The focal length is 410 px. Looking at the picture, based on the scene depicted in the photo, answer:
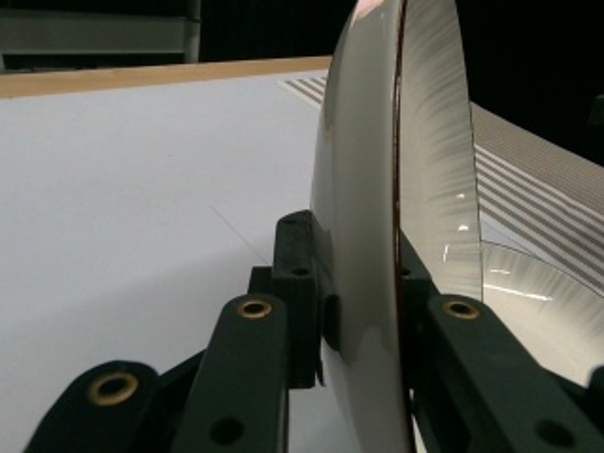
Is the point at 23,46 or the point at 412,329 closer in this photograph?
the point at 412,329

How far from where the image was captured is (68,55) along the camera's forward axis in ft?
4.977

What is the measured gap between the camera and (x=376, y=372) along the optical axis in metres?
0.075

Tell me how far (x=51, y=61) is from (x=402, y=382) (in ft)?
6.024

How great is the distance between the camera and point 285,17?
1.801 m

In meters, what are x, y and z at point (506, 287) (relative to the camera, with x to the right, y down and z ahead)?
(0.139, 0.042, 0.279)

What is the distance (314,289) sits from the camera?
82 mm

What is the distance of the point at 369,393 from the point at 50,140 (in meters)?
0.342

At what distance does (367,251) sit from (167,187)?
0.875 ft

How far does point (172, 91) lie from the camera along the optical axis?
440 millimetres

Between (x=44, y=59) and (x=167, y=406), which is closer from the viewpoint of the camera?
(x=167, y=406)

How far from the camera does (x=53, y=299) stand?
8.46 inches

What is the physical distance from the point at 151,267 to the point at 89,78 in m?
0.304

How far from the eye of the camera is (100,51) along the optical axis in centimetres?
156.2

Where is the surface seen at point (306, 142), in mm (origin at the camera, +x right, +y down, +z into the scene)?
(5, -86, 418)

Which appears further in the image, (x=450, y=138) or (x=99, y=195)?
(x=99, y=195)

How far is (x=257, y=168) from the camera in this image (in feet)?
1.184

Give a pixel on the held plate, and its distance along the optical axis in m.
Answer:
(384,189), 0.072 m
